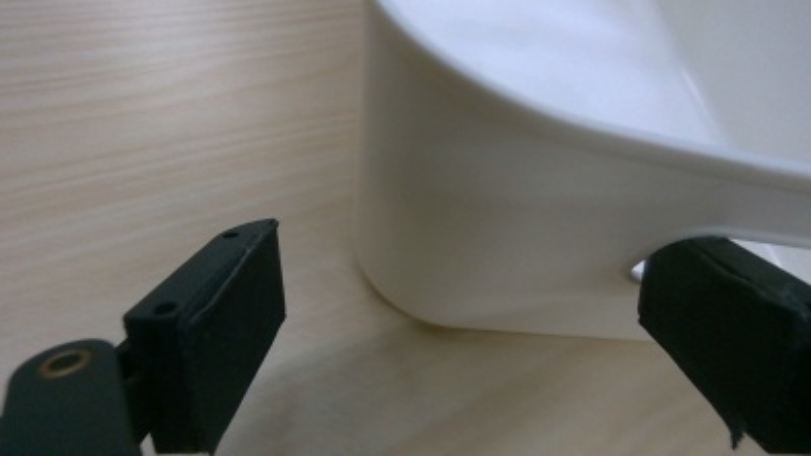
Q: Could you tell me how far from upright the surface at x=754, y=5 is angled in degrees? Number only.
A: 8
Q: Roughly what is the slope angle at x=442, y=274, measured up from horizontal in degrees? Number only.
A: 88
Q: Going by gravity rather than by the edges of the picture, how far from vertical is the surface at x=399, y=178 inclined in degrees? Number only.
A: 2
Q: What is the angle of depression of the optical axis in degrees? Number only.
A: 56
